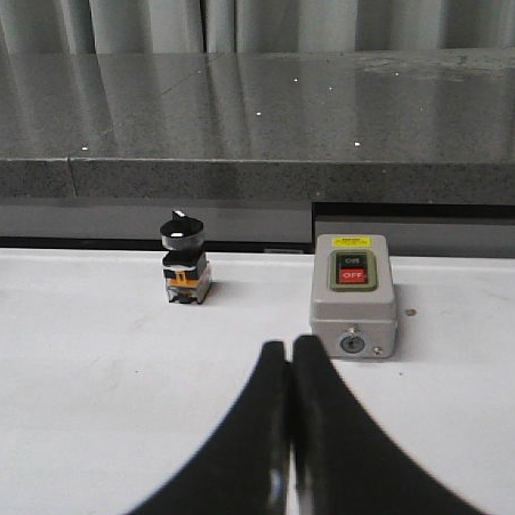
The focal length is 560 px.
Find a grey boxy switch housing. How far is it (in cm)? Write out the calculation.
Location: (352, 298)
Opposite edges: (312, 296), (394, 296)
Apparent size = 394 − 312 = 82 px
True size ≈ 5.5 cm
Distance from the camera = focal length × true size / apparent size = 560 × 5.5 / 82 = 37.6 cm
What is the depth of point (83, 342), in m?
0.42
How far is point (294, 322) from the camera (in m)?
0.44
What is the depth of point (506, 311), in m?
0.44
